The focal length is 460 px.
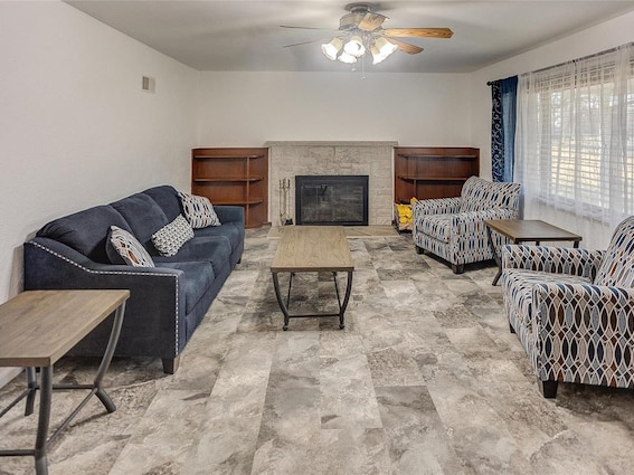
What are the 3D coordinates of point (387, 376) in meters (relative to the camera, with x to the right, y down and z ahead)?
(0.42, 0.82, 2.70)

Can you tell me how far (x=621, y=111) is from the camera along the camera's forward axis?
3.66m

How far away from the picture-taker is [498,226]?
4.37 metres

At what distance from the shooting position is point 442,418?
2.26 meters

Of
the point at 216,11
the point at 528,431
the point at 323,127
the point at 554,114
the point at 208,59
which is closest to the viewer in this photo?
the point at 528,431

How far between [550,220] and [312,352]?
11.0 feet

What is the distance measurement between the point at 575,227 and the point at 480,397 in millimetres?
2796

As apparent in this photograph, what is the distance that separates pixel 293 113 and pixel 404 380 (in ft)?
17.9

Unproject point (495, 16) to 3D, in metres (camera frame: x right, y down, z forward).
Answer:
(1.45, -1.79, 3.67)

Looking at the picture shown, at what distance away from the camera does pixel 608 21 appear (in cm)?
381

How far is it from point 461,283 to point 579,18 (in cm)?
251

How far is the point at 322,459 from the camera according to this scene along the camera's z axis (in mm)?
1972

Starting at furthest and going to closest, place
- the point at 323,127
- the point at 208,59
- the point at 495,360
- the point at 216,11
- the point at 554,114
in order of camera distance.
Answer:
the point at 323,127
the point at 208,59
the point at 554,114
the point at 216,11
the point at 495,360

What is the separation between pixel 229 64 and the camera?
6.37 metres

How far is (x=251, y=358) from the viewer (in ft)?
9.69

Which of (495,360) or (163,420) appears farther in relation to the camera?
(495,360)

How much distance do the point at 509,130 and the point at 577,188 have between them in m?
1.56

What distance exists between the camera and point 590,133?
163 inches

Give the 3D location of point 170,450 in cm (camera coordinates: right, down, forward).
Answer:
(-65, 94, 205)

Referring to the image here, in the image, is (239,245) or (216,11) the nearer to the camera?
(216,11)

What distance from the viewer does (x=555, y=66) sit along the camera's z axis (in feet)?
15.2

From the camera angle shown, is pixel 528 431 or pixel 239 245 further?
pixel 239 245

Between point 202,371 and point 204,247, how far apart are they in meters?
1.56
